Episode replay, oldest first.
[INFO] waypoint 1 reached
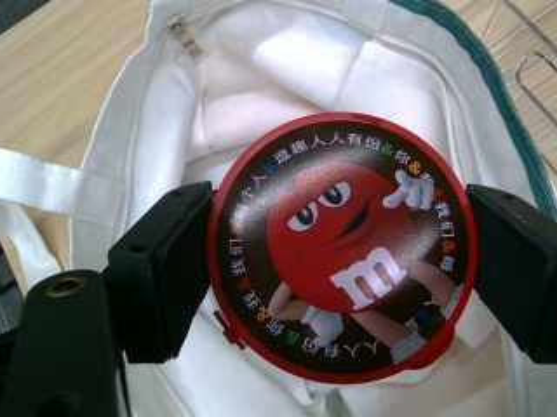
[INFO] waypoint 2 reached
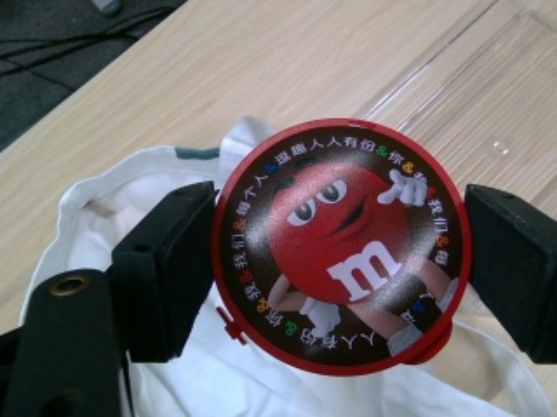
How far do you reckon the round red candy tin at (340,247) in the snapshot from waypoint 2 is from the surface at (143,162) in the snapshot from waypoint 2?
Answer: 9.1in
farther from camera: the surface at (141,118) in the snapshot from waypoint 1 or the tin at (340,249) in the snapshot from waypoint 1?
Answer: the surface at (141,118) in the snapshot from waypoint 1
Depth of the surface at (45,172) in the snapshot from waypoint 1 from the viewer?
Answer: 7.6in
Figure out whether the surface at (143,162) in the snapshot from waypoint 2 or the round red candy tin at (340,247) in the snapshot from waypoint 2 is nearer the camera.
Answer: the round red candy tin at (340,247) in the snapshot from waypoint 2
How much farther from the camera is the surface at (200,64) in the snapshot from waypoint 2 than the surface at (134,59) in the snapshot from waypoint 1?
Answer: 7.1in
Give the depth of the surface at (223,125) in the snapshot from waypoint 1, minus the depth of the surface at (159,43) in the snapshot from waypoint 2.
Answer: -5.8in
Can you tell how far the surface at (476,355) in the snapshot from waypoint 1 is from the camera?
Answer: 8.6in
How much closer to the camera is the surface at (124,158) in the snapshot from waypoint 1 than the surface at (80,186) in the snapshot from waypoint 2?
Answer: 1.7in
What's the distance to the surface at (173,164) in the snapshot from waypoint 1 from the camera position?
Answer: 9.3in
